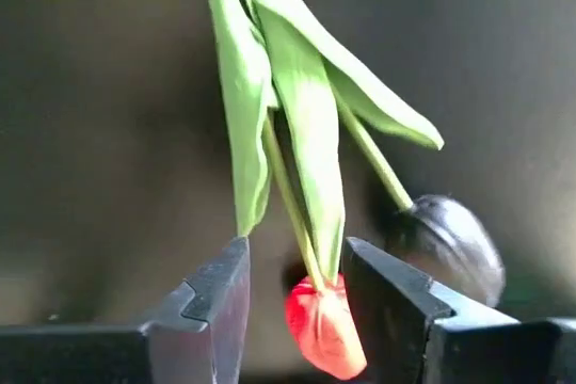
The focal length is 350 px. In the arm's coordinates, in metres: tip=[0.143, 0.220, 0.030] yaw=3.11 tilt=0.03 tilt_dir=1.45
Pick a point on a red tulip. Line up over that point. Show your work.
Red tulip: pixel (323, 319)
Going straight down, the gripper lands at: (301, 230)
Offset right in the image ≈ 0.009 m
Offset up in the image ≈ -0.033 m
Image right, in the arm's axes = (cos(yaw), sin(yaw)) = (cos(3.11), sin(3.11)) = (-1.000, 0.032)
Image up, in the arm's axes = (-sin(yaw), cos(yaw)) = (-0.032, -1.000)
Move = offset right × image right + offset up × image up = 0.009 × (-1.000, 0.032) + (-0.033) × (-0.032, -1.000) = (-0.008, 0.033) m
Goal = tip + move = (0.143, 0.220) + (-0.008, 0.033) = (0.135, 0.253) m
Length of the move = √((-0.008)² + 0.033²) = 0.034 m
Already lined up (within 0.02 m)? 0.034 ≥ 0.02, so no
